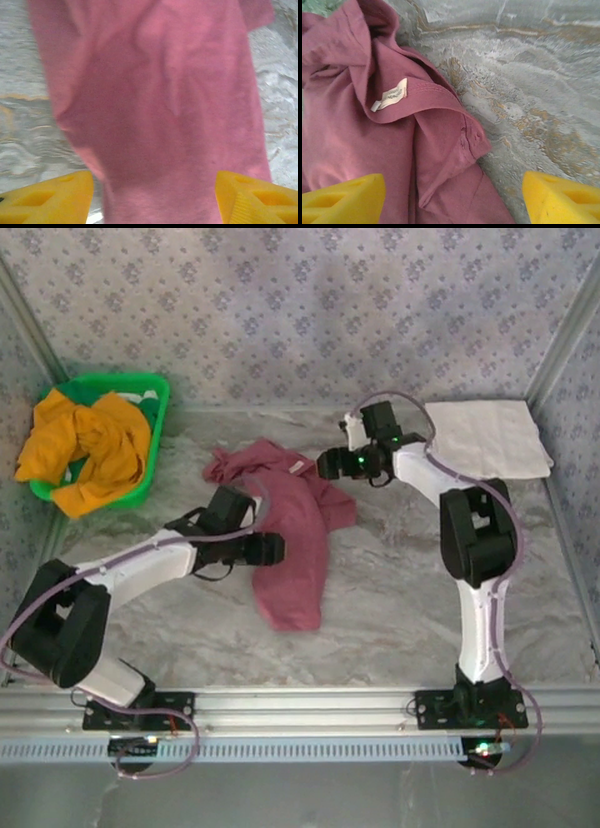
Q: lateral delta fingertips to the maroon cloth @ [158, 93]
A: 0.004 metres to the right
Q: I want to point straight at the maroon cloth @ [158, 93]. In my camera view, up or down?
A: up
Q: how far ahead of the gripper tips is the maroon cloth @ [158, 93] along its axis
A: 0.082 metres
